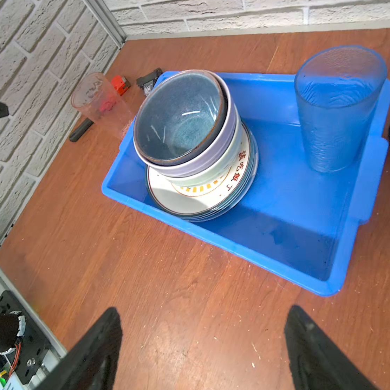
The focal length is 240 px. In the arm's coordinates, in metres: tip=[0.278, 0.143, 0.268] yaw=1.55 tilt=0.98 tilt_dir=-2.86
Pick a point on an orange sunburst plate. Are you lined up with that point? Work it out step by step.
Orange sunburst plate: pixel (171, 194)
Going straight down, the gripper lands at: (281, 307)
Error right in the picture ≈ -0.158 m
Error up in the picture ≈ 0.168 m
Picture right, in the arm's axes = (cos(yaw), sin(yaw)) = (cos(1.55), sin(1.55)) = (0.021, 1.000)
Picture up, in the arm's axes = (-sin(yaw), cos(yaw)) = (-1.000, 0.021)
Move = error right × picture right + error up × picture up = -0.158 × (0.021, 1.000) + 0.168 × (-1.000, 0.021) = (-0.171, -0.154) m
Target = tip + move = (0.278, 0.143) + (-0.171, -0.154) = (0.107, -0.011) m
Length of the move = √((-0.171)² + (-0.154)²) = 0.230 m
Lined up (within 0.02 m)? 0.230 ≥ 0.02, so no
